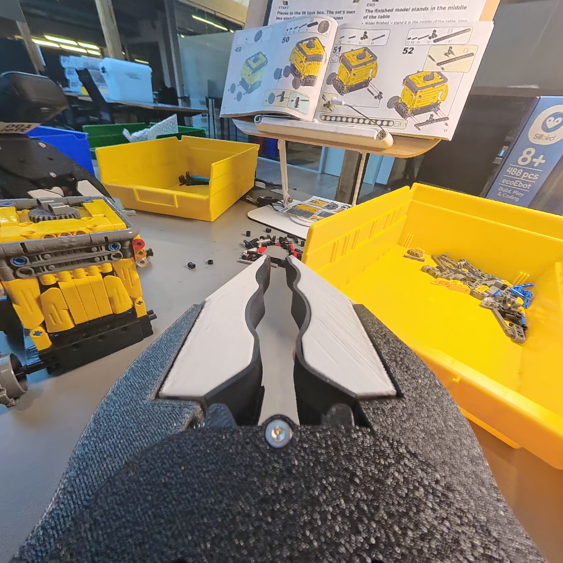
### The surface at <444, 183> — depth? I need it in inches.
Roughly 74.8 inches from the viewpoint.

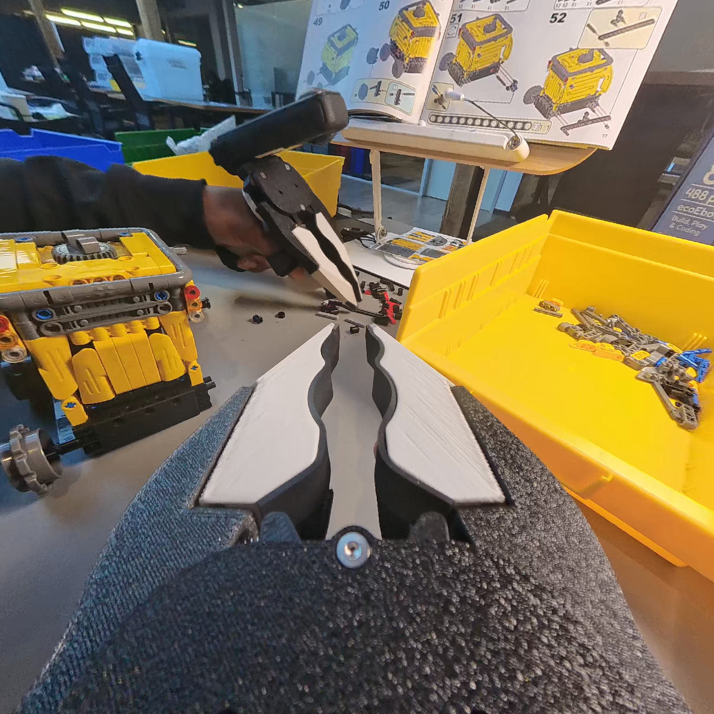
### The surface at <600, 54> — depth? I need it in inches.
Roughly 10.4 inches from the viewpoint.

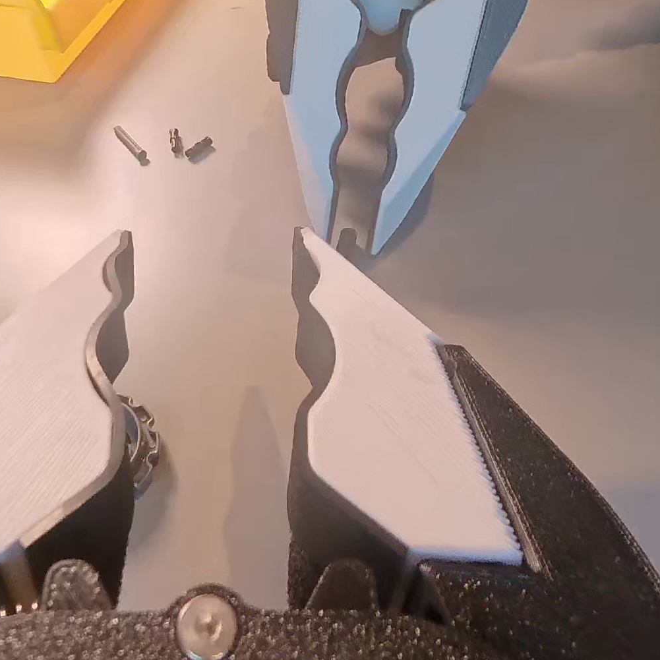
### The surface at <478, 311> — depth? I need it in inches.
Roughly 9.1 inches from the viewpoint.

